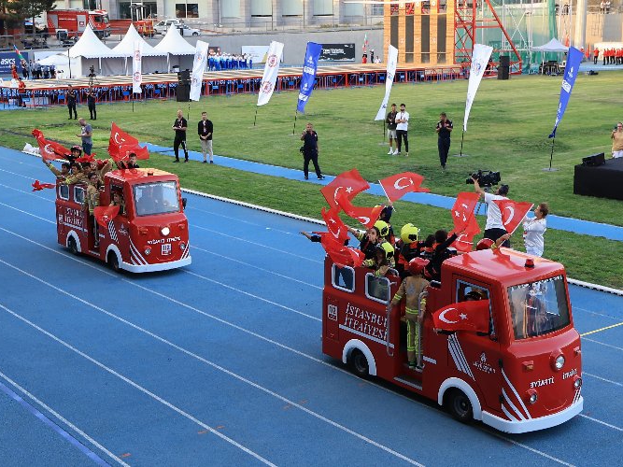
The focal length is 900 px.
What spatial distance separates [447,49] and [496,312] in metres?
66.5

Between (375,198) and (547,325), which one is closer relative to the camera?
(547,325)

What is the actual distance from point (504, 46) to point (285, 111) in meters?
34.6

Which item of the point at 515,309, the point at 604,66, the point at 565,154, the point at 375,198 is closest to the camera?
the point at 515,309

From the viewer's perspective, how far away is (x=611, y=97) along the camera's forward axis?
49367 millimetres

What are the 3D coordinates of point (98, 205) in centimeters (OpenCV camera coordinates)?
(-435, -58, 1845)

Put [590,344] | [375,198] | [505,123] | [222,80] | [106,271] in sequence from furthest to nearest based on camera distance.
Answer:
[222,80] → [505,123] → [375,198] → [106,271] → [590,344]

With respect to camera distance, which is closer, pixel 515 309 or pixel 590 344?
pixel 515 309

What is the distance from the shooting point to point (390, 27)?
7791cm

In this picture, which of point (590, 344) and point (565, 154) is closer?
point (590, 344)

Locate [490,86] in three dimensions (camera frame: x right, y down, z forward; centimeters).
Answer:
(1205, -989, 6031)

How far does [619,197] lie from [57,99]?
1528 inches

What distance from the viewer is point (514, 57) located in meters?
75.8

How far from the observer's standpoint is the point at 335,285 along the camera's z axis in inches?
499

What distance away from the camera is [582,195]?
79.6 ft

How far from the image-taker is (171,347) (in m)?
13.7

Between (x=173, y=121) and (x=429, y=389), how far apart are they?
3335 centimetres

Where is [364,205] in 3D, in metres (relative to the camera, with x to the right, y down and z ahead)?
(1.41, -0.75, 23.78)

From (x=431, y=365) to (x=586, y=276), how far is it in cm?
694

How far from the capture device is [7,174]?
30.3 meters

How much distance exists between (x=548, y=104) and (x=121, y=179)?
34289 millimetres

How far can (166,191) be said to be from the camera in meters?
17.9

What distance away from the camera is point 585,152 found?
3114 cm
